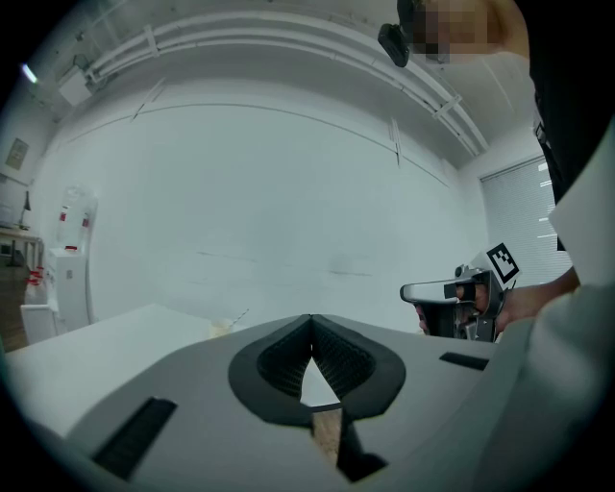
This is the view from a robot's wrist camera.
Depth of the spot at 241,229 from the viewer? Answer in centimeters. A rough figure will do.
Depth: 72 cm.
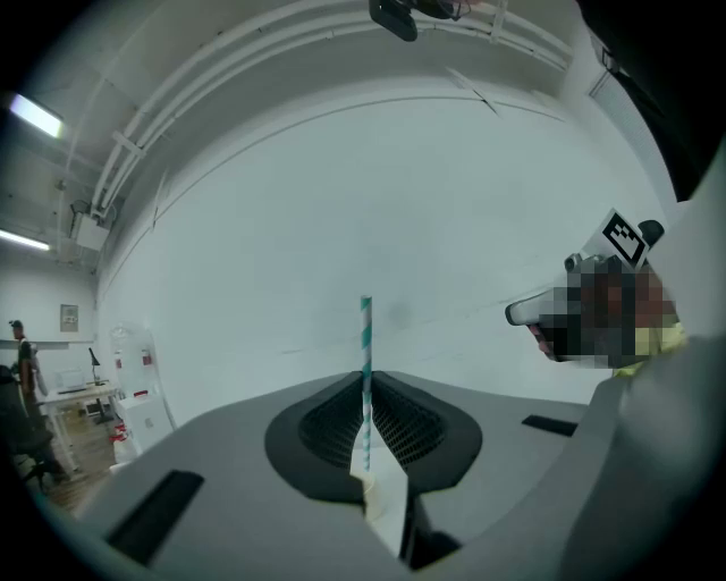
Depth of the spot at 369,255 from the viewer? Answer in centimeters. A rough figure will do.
Depth: 53 cm.
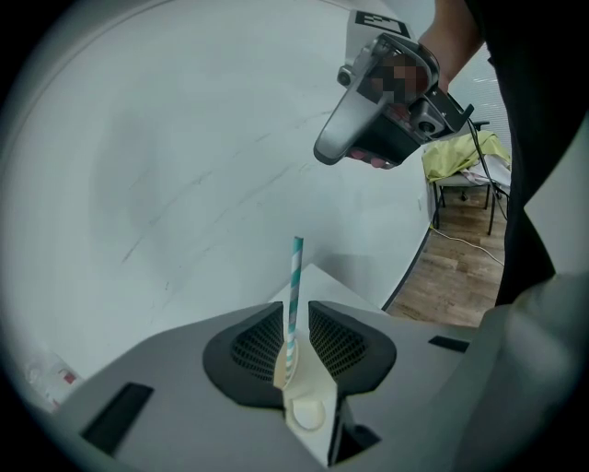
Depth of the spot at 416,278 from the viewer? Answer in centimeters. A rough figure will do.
Depth: 74 cm.
